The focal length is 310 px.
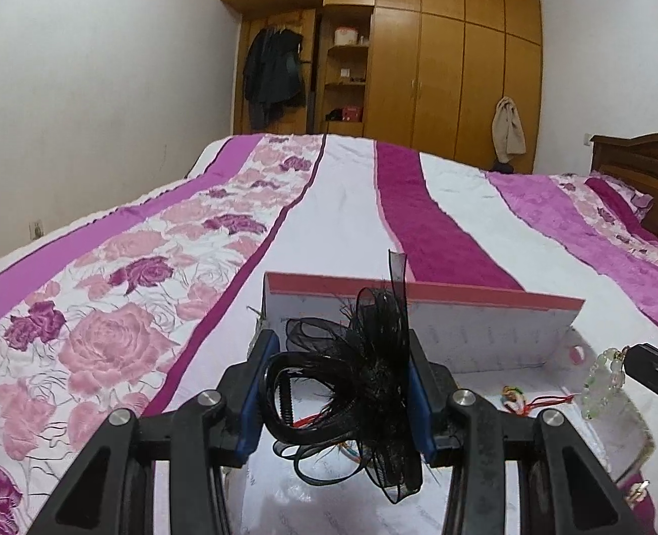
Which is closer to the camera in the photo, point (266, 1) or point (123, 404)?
point (123, 404)

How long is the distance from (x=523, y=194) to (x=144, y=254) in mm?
1136

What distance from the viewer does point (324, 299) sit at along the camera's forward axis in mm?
198

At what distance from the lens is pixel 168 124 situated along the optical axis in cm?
185.6

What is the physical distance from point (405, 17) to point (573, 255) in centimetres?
237.9

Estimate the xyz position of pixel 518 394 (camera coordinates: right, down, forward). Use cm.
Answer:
(15.3, 10.4, 20.1)

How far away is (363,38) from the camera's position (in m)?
2.235

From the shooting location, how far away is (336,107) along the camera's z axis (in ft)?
8.605

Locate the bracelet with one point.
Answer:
(604,385)

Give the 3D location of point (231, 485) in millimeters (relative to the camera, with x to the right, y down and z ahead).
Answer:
(-44, 98, 109)

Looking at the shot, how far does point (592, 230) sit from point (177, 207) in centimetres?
128.5

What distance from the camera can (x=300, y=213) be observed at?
602mm

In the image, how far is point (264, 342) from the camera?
4.24 inches

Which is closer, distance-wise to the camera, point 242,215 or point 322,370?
point 322,370

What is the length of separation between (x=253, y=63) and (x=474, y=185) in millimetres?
2527

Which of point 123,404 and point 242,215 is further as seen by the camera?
point 242,215

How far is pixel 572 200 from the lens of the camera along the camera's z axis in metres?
0.982

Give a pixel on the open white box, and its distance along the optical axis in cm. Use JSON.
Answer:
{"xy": [491, 340], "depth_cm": 22.2}

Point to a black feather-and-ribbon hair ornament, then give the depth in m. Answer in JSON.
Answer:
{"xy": [365, 375], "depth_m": 0.101}

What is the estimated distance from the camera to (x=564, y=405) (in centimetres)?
19.1
